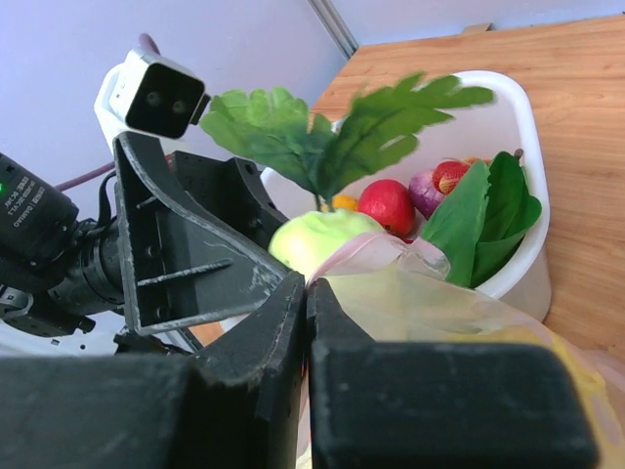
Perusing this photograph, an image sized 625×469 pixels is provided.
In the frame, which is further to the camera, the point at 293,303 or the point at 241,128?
the point at 241,128

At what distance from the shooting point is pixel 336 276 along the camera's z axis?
164 millimetres

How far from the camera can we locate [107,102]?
0.25 meters

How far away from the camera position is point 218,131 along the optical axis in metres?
0.20

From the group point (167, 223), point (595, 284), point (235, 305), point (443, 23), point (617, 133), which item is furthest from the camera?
point (443, 23)

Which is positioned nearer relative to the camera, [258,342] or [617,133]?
[258,342]

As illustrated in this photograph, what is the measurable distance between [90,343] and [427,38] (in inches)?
30.57

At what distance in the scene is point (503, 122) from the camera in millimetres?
415

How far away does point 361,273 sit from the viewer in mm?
171

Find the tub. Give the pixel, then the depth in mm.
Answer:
(532,138), 341 mm

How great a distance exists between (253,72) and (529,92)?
55.1 cm

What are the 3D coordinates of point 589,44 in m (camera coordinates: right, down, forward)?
(0.378, -0.259, 0.553)

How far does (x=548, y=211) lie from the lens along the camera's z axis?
11.52 inches

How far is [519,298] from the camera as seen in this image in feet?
1.06

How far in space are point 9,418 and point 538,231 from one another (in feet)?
1.03

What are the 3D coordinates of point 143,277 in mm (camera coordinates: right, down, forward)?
(-79, 20, 198)

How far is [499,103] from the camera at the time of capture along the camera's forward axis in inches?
16.06

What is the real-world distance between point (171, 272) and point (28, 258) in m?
0.10
